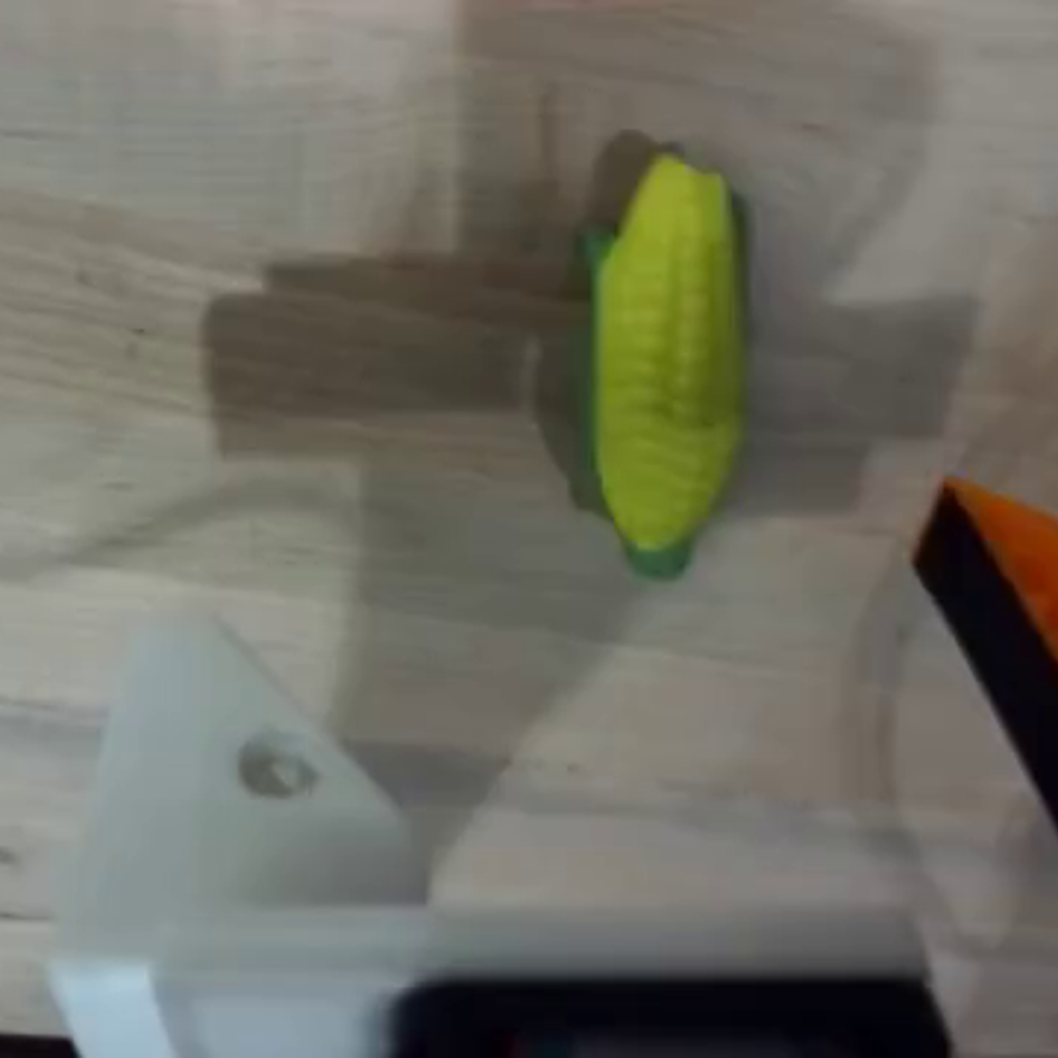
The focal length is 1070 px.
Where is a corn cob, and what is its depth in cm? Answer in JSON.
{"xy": [668, 354], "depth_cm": 21.5}
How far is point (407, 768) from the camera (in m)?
0.288
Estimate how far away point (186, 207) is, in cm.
23.1
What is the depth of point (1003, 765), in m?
0.304
